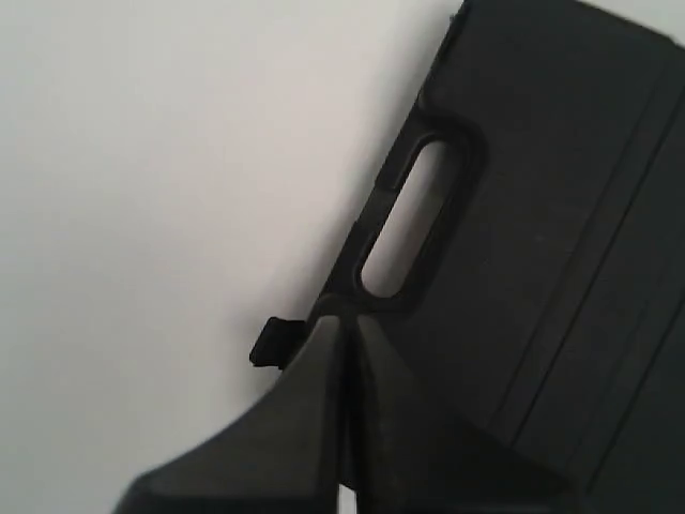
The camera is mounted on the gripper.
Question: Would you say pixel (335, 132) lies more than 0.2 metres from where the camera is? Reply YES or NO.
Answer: YES

